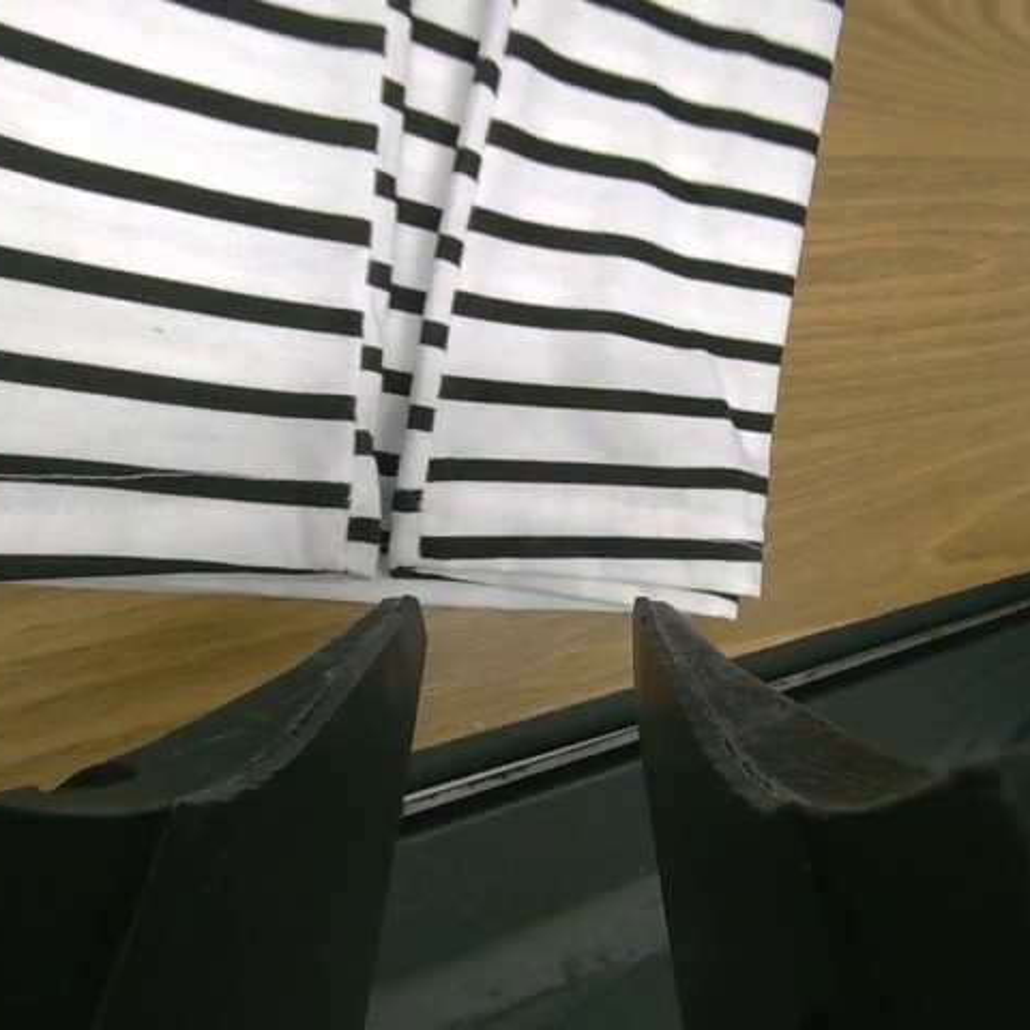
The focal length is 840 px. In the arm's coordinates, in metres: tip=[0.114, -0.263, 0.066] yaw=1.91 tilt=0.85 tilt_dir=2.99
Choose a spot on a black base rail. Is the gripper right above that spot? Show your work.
Black base rail: pixel (983, 623)
Where the gripper would land: (431, 567)
Error right in the picture ≈ 0.219 m
Error up in the picture ≈ -0.047 m
Picture right, in the arm's axes = (cos(yaw), sin(yaw)) = (cos(1.91), sin(1.91)) = (-0.333, 0.943)
Picture up, in the arm's axes = (-sin(yaw), cos(yaw)) = (-0.943, -0.333)
Move = error right × picture right + error up × picture up = 0.219 × (-0.333, 0.943) + (-0.047) × (-0.943, -0.333) = (-0.029, 0.222) m
Goal = tip + move = (0.114, -0.263) + (-0.029, 0.222) = (0.085, -0.041) m
Distance to move = √((-0.029)² + 0.222²) = 0.224 m
Lined up (within 0.02 m)? 0.224 ≥ 0.02, so no
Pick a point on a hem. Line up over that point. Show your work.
Hem: pixel (586, 580)
Where the gripper would land: (431, 567)
Error right in the picture ≈ 0.042 m
Error up in the picture ≈ -0.008 m
Picture right, in the arm's axes = (cos(yaw), sin(yaw)) = (cos(1.91), sin(1.91)) = (-0.333, 0.943)
Picture up, in the arm's axes = (-sin(yaw), cos(yaw)) = (-0.943, -0.333)
Move = error right × picture right + error up × picture up = 0.042 × (-0.333, 0.943) + (-0.008) × (-0.943, -0.333) = (-0.006, 0.042) m
Goal = tip + move = (0.114, -0.263) + (-0.006, 0.042) = (0.108, -0.221) m
Distance to move = √((-0.006)² + 0.042²) = 0.042 m
Lined up before the move (within 0.02 m)? 0.042 ≥ 0.02, so no
